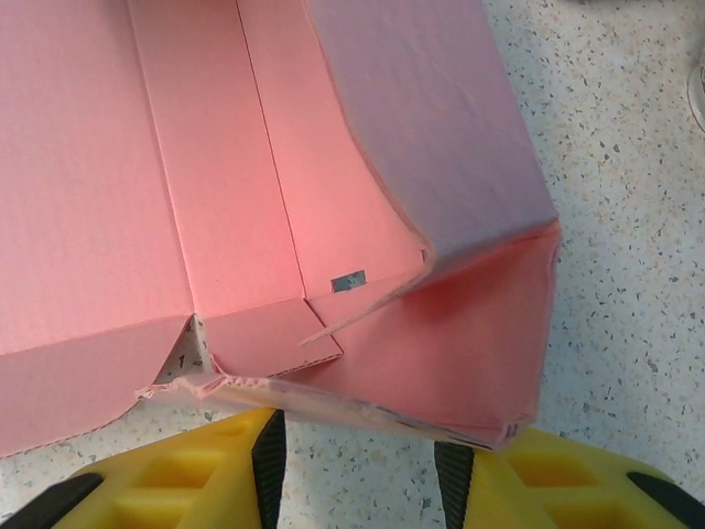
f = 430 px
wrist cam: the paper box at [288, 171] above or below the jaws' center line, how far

Estimate: 3.4 centimetres up.

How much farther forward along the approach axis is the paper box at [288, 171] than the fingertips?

Estimated 8.9 centimetres.

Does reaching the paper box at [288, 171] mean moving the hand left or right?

The paper box at [288, 171]? left.

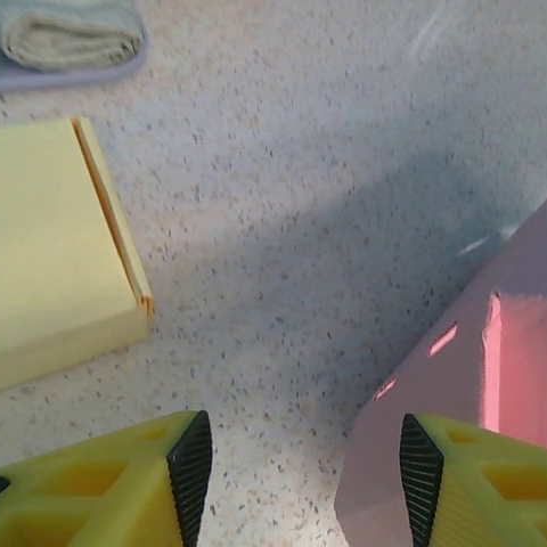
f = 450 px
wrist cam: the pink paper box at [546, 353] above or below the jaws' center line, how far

Estimate: 0.3 centimetres up.

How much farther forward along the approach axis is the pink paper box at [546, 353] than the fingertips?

Estimated 2.5 centimetres.

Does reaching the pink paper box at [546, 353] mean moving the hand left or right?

The pink paper box at [546, 353]? right.

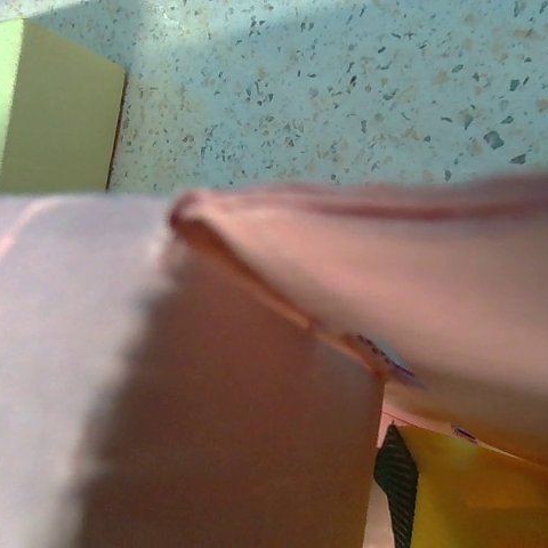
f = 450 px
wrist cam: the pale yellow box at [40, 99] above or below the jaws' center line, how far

Estimate: 5.9 centimetres up.

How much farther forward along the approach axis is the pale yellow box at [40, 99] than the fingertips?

Estimated 10.6 centimetres.

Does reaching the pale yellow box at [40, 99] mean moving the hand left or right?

The pale yellow box at [40, 99]? left.

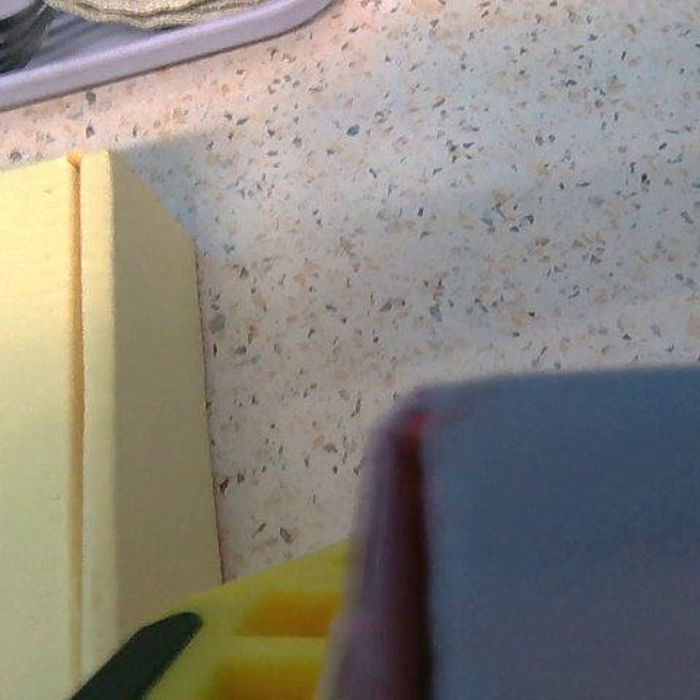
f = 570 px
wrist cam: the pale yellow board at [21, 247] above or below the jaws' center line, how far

Estimate: 4.3 centimetres up.

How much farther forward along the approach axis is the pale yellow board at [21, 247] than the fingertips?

Estimated 3.1 centimetres.

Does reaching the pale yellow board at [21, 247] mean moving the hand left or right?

The pale yellow board at [21, 247]? left.

